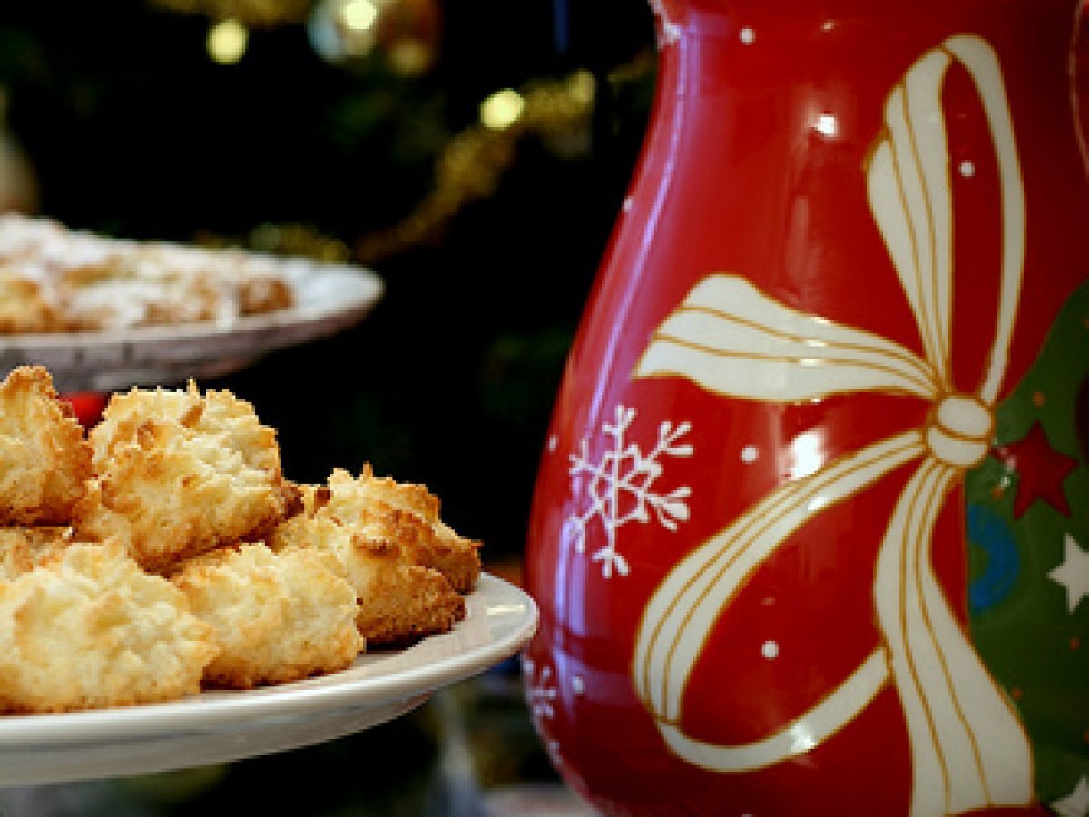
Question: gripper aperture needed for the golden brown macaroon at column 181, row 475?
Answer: To fit around the golden brown macaroon at column 181, row 475, the fingers should spread 4.2 cm.

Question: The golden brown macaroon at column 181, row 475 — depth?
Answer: Seen from the camera, the golden brown macaroon at column 181, row 475 lies at a depth of 54.6 cm.

